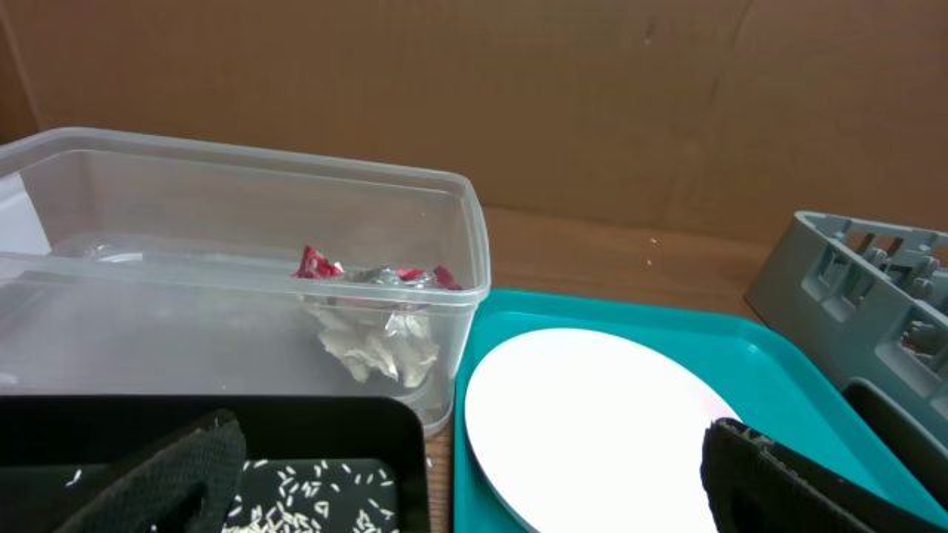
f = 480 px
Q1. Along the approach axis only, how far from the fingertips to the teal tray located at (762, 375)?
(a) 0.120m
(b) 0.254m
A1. (b)

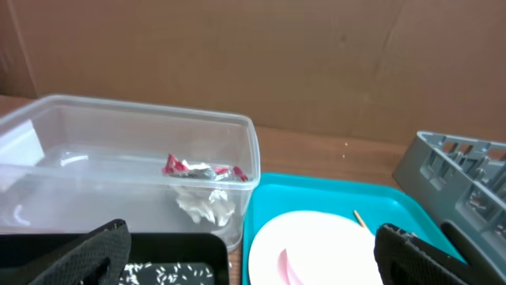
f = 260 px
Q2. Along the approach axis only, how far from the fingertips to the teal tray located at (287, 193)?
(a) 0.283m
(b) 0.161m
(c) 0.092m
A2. (a)

